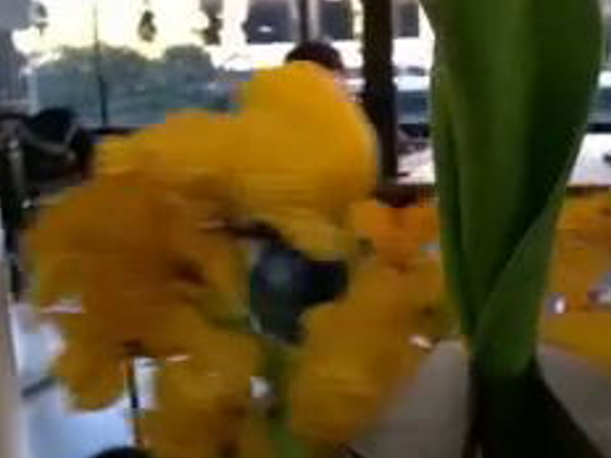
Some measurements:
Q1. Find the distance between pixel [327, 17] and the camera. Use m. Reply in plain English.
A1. From the viewpoint of this photo, pixel [327, 17] is 3.342 metres away.

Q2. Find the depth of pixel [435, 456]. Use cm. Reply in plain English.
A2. Pixel [435, 456] sits 7.0 centimetres from the camera.

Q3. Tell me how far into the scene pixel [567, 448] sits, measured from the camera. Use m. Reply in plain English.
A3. Along the camera's viewing axis, pixel [567, 448] is 0.077 metres out.

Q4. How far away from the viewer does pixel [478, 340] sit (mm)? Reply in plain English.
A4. From the viewpoint of this photo, pixel [478, 340] is 90 millimetres away.

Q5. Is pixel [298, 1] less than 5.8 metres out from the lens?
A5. Yes

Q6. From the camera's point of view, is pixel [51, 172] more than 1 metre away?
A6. Yes

